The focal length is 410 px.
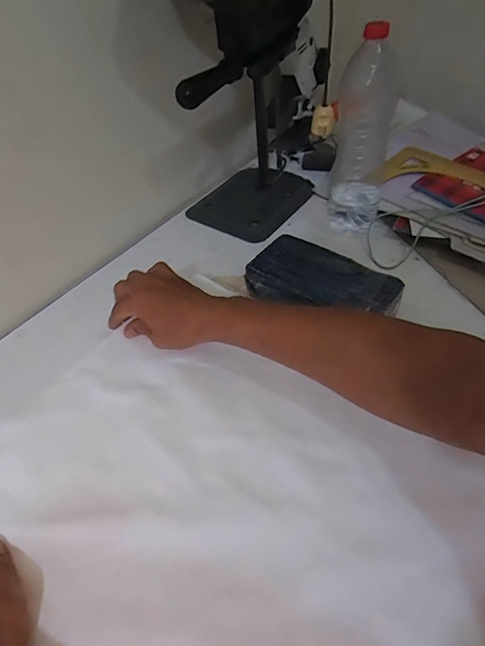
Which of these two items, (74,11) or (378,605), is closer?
(378,605)

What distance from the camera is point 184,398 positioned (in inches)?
17.39

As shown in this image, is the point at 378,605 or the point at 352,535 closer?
the point at 378,605

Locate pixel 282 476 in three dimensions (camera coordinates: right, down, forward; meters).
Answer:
(0.037, 0.141, 0.375)

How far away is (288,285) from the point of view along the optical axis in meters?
0.588

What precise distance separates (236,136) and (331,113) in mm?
286

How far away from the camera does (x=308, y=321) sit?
14.65 inches

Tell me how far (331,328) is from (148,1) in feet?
1.906

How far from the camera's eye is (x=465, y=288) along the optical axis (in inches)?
26.20

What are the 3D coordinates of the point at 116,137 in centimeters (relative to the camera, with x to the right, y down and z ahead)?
(-20.2, -29.7, 65.3)

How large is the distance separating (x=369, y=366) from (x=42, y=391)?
354 mm

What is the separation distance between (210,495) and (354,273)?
365 millimetres

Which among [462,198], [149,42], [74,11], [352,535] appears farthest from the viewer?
[462,198]

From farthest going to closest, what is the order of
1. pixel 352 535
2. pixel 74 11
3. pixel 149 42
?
pixel 149 42
pixel 74 11
pixel 352 535

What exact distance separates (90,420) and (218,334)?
16.3 centimetres

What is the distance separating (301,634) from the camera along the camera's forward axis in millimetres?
301

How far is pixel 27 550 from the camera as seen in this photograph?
0.355 meters

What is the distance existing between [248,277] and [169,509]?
0.365 m

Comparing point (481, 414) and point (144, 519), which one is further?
point (144, 519)

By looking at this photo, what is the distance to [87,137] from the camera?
0.609m

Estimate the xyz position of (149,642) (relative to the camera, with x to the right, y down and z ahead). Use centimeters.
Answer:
(-6.9, 23.6, 30.2)

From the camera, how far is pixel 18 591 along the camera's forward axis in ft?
1.047

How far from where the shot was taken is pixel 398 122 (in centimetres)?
92.3
